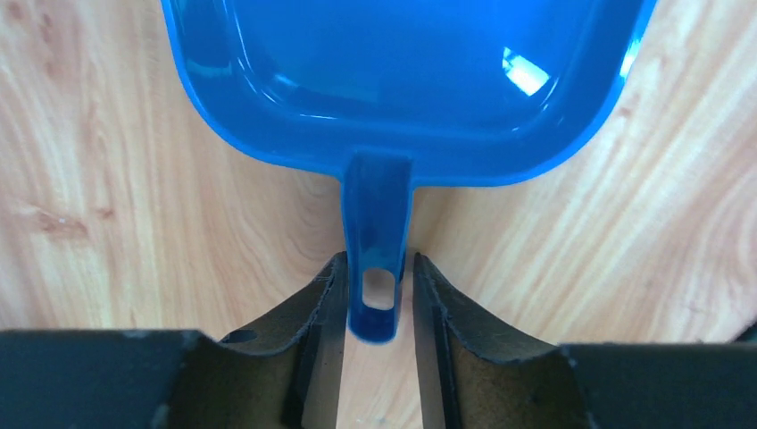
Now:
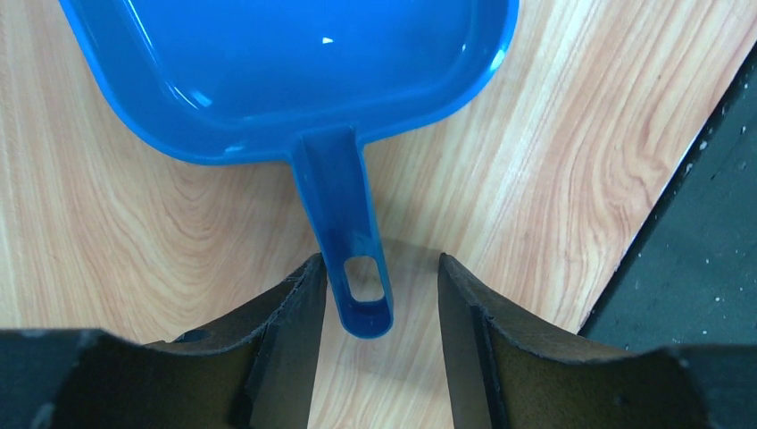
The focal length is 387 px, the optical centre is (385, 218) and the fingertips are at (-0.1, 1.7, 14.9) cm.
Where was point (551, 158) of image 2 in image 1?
[693, 210]
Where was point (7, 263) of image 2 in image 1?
[152, 264]
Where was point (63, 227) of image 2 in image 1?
[199, 241]
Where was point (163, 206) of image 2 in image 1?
[286, 230]
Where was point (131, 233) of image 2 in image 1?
[255, 250]
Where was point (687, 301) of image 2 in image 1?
out of view
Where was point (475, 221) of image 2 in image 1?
[594, 265]
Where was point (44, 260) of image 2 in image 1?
[181, 266]
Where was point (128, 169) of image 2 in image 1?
[257, 197]
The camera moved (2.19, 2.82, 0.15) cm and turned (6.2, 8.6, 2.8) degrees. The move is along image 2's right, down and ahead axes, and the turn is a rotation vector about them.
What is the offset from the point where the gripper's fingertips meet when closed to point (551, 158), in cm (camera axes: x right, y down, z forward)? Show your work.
Match in image 1: (693, 210)
Lens distortion: small
Without the rotation = (693, 210) rotated by (-6.2, -8.6, -2.8) degrees = (608, 238)
Disparity in y = 238 - 158 = 80 px
Pixels from centre = 238 - 218 = 20 px
Depth = (focal length * move down - pixels from centre * move ahead) / disparity = (387 * 2.82 - 20 * 0.15) / 80 = (1091.34 - 3) / 80 = 1088.34 / 80 = 13.6 cm
Right of the camera = (x - centre x) * depth / focal length = (551 - 385) * 13.6 / 387 = 5.8 cm
Down from the camera = (y - centre y) * depth / focal length = (158 - 218) * 13.6 / 387 = -2.1 cm
From the fingertips = (right, down, depth) - fingertips = (5.8, -2.1, 13.6) - (-0.1, 1.7, 14.9) = (5.9, -3.8, -1.3) cm
Would closing now pinch that exact spot? no
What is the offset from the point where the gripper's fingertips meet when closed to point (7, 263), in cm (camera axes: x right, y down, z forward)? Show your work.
Match in image 1: (152, 264)
Lens distortion: small
Without the rotation = (152, 264) rotated by (-6.2, -8.6, -2.8) degrees = (62, 330)
Disparity in y = 330 - 263 = 67 px
Pixels from centre = 330 - 218 = 112 px
Depth = (focal length * move down - pixels from centre * move ahead) / disparity = (387 * 2.82 - 112 * 0.15) / 67 = (1091.34 - 16.8) / 67 = 1074.54 / 67 = 16.0 cm
Right of the camera ≈ -15.8 cm
Down from the camera ≈ 1.9 cm
From the fingertips = (right, down, depth) - fingertips = (-15.8, 1.9, 16.0) - (-0.1, 1.7, 14.9) = (-15.7, 0.2, 1.1) cm
Would closing now pinch that exact spot? no
